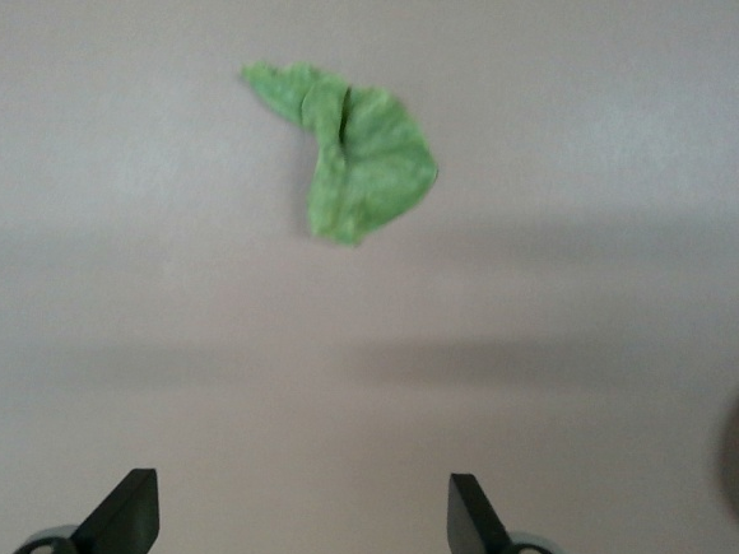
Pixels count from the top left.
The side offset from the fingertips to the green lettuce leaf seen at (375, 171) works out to 0.037 meters right.
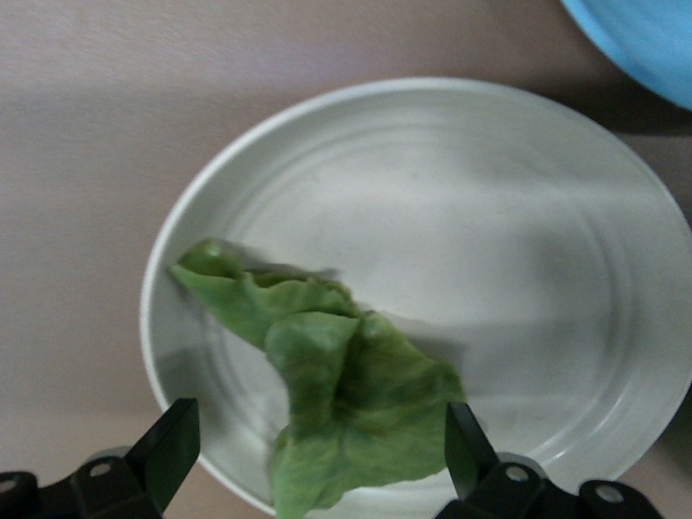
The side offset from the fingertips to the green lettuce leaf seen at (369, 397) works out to 0.018 meters right.
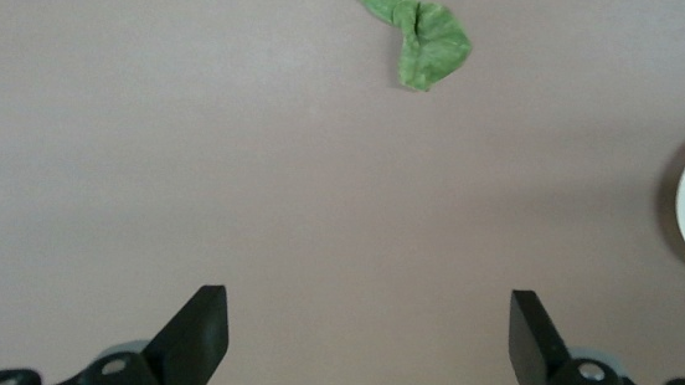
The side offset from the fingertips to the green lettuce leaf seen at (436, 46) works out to 0.052 meters right.
